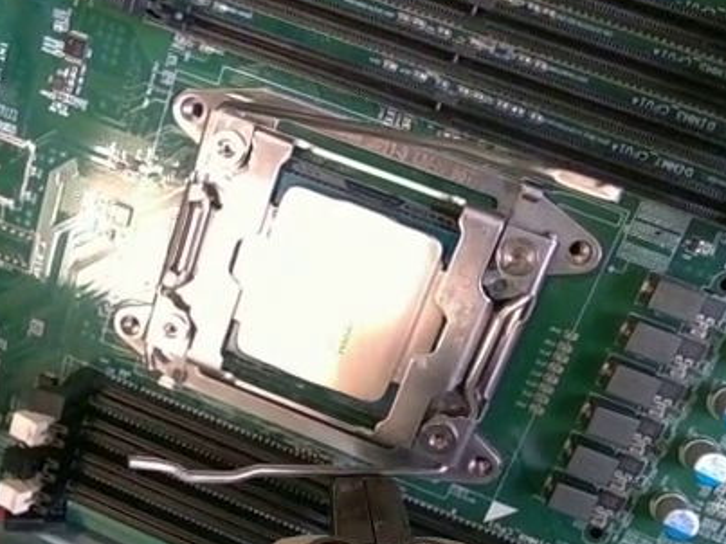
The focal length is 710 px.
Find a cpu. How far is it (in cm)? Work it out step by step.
Position in the image: (335, 290)
Endpoints: (240, 253), (412, 327)
Size in the image = √((412 - 240)² + (327 - 253)²) = 187 px
True size ≈ 4.3 cm
Depth = focal length · true size / size in the image = 710 · 4.3 / 187 = 16.3 cm
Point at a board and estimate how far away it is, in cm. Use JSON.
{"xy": [105, 208], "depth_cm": 17.6}
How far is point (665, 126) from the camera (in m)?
0.146
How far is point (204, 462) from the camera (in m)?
0.185
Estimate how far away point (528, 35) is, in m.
0.147
